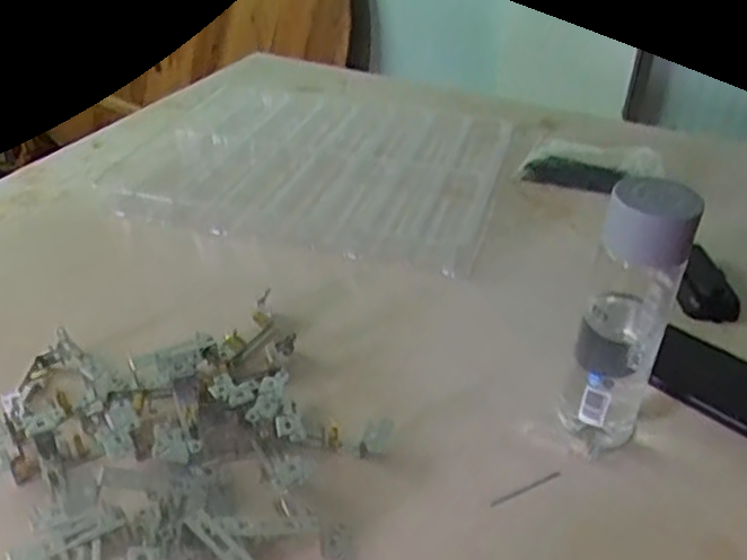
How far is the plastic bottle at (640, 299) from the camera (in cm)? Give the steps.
Edges: (672, 179), (587, 454)
True span ~ 19.8 cm
Apparent span = sqrt((672 - 587)**2 + (454 - 179)**2) = 288 px
Focal length ~ 740 px
Depth = focal length * true span / apparent span = 740 * 19.8 / 288 = 50.9 cm
